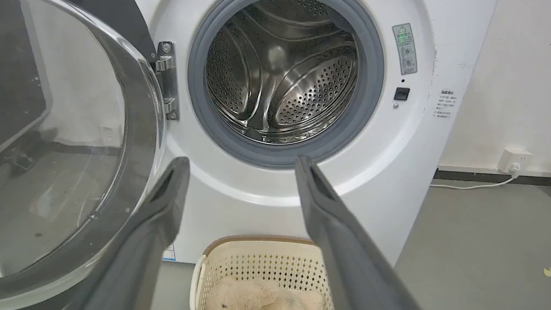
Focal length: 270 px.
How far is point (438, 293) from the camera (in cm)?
64.8
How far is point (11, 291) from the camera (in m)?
0.228
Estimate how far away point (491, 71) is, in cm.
90.4
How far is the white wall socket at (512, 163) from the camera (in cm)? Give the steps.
Real span ≈ 10.8 cm
Opposite edges: (508, 173), (520, 148)
Span in the image = √((520 − 508)² + (173 − 148)²) = 28 px
Depth = focal length × real span / span in the image = 270 × 10.8 / 28 = 104.1 cm
